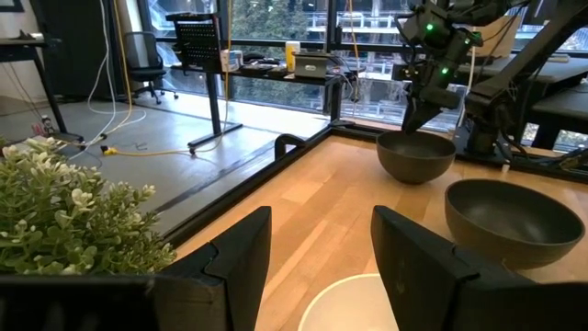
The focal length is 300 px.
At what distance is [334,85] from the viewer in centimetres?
218.6

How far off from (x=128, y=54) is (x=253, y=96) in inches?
60.38

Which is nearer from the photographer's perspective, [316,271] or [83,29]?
[316,271]

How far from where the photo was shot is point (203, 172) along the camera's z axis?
2.308 m

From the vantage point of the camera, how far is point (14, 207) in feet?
0.536

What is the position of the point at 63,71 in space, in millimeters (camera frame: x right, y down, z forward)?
(-2657, -1109, 3355)

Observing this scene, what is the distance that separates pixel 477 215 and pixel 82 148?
3.096 meters

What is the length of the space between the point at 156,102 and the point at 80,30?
1041 mm

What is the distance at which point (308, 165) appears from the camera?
654 millimetres

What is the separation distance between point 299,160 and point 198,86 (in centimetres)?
353.3

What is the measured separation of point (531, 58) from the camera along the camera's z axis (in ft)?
1.879

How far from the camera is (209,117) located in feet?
11.371

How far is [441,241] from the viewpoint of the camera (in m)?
0.076

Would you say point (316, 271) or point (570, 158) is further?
point (570, 158)

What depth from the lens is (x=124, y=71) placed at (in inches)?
135.85

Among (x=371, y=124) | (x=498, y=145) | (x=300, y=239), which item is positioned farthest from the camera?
(x=371, y=124)

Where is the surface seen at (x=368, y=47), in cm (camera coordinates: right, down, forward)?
(74.9, -125.8, 307.6)

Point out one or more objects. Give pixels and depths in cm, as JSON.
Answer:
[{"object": "white bowl", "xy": [354, 303], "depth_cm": 26.9}]
